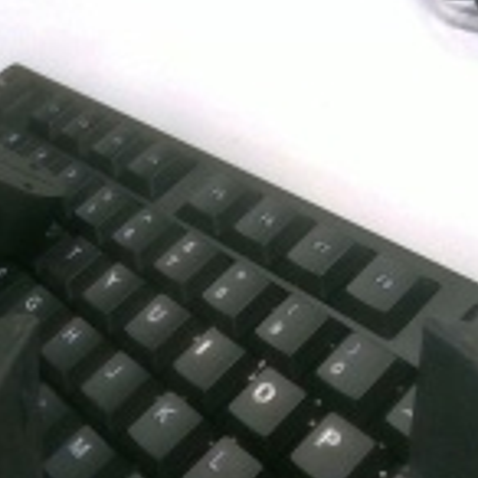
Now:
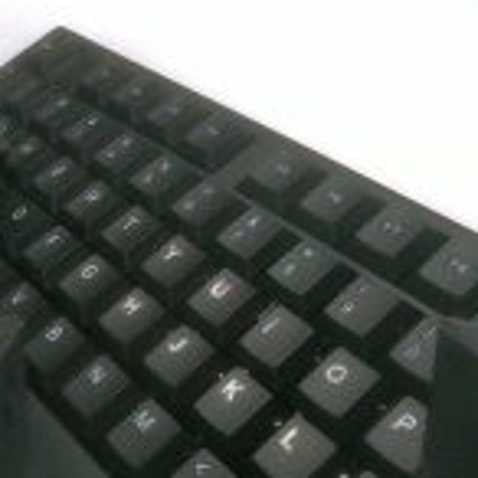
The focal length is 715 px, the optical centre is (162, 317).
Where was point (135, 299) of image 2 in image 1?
[75, 328]
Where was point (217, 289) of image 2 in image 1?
[153, 314]
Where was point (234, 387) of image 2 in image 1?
[166, 411]
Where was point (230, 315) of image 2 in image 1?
[166, 340]
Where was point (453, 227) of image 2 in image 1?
[382, 243]
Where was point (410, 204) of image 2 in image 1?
[340, 222]
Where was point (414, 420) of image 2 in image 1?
[338, 436]
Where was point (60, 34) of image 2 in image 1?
[15, 70]
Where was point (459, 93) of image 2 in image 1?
[400, 110]
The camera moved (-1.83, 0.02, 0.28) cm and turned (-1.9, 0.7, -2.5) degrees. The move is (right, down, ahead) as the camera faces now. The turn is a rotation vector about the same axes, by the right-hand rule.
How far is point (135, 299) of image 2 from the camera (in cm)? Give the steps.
In image 1: (75, 328)
Lens distortion: small
With the camera's turn undone = (75, 328) rotated by (1.9, -0.7, 2.5) degrees = (66, 300)
Shift in x = 66 - 135 = -69 px
Pixels from centre = 66 - 162 = -96 px
Depth = (focal length * move right - pixels from centre * move ahead) / shift = (715 * (-1.83) - (-96) * 0.28) / (-69) = (-1308.45 - (-26.88)) / (-69) = -1281.57 / (-69) = 18.6 cm
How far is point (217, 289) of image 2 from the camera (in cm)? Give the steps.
In image 1: (153, 314)
Lens distortion: small
With the camera's turn undone = (153, 314) rotated by (1.9, -0.7, 2.5) degrees = (145, 290)
Shift in x = 145 - 217 = -72 px
Pixels from centre = 145 - 162 = -17 px
Depth = (focal length * move right - pixels from centre * move ahead) / shift = (715 * (-1.83) - (-17) * 0.28) / (-72) = (-1308.45 - (-4.76)) / (-72) = -1303.69 / (-72) = 18.1 cm
